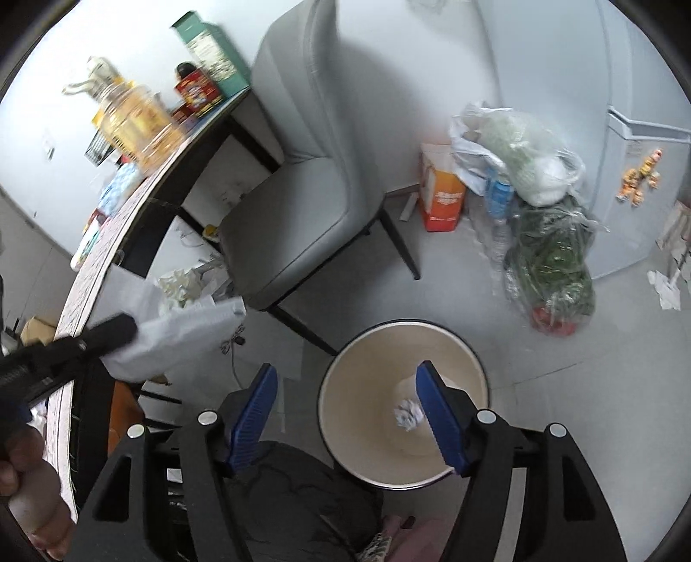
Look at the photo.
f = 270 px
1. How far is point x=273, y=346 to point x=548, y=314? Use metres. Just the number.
0.95
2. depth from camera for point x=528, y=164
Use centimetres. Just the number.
43
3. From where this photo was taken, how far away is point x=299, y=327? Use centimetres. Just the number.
70
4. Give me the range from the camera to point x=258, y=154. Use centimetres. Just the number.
74
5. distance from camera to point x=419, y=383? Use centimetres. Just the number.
11
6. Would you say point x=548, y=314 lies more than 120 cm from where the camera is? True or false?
false
